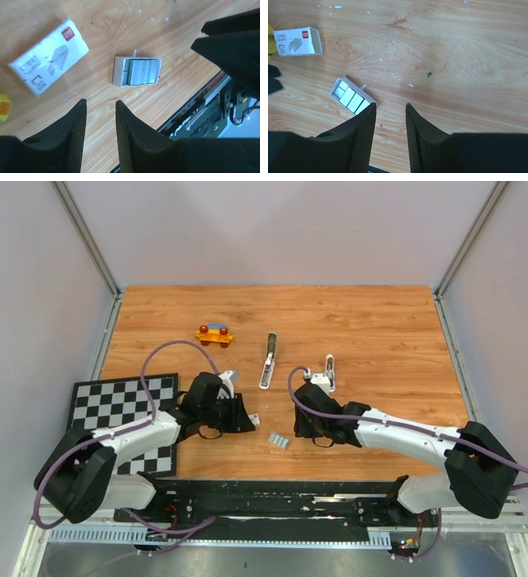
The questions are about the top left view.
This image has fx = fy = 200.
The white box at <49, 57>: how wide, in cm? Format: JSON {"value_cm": 2.9}
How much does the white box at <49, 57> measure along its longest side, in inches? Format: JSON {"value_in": 2.1}
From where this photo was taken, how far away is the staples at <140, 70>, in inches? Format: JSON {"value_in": 8.3}
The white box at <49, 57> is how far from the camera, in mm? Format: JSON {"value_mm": 145}
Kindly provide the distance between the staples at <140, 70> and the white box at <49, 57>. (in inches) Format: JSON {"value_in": 4.1}
